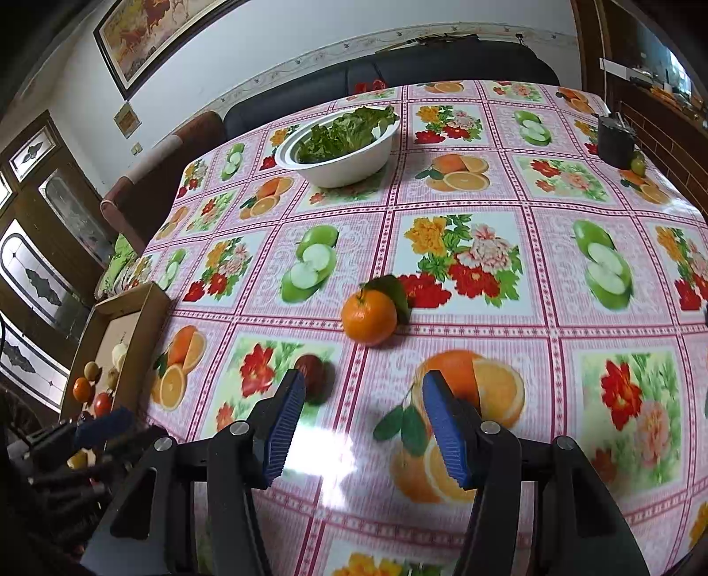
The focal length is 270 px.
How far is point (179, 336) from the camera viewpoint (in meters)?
0.236

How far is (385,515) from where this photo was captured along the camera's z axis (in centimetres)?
11.0

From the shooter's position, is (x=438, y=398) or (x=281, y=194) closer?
(x=438, y=398)

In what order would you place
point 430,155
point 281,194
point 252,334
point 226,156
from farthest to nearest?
point 226,156
point 281,194
point 430,155
point 252,334

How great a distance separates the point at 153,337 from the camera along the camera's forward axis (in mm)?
240

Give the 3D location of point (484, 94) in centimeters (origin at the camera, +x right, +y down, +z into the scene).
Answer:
(18.9, -32.4, 29.3)

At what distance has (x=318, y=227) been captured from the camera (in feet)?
0.835

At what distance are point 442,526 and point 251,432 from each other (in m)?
0.106

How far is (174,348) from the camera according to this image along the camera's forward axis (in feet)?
0.749

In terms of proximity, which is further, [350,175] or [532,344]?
[350,175]

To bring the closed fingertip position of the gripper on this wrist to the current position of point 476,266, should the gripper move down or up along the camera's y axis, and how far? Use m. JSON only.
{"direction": "up", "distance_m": 0.063}

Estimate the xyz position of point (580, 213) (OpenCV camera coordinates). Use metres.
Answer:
(0.192, -0.080, 0.172)

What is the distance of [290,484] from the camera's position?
132mm

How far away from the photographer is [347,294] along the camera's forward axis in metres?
0.200

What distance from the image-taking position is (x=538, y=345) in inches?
5.35

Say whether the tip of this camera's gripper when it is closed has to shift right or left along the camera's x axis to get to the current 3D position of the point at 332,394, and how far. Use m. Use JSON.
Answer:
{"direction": "left", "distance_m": 0.019}

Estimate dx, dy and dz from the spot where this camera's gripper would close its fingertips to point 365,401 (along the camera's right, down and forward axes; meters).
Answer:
(0.001, 0.019, 0.023)

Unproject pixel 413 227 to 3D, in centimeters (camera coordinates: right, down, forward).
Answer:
(4.4, -6.5, 21.9)

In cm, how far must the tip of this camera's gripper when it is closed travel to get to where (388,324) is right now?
4.0

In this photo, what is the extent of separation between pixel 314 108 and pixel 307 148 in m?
0.195

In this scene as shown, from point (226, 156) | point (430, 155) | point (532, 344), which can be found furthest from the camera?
point (226, 156)

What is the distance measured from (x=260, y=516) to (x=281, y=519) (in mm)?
16

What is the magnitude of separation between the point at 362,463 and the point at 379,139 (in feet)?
0.884

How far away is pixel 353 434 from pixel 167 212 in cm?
154.1

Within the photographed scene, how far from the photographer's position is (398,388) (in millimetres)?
151

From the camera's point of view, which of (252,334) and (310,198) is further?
(310,198)
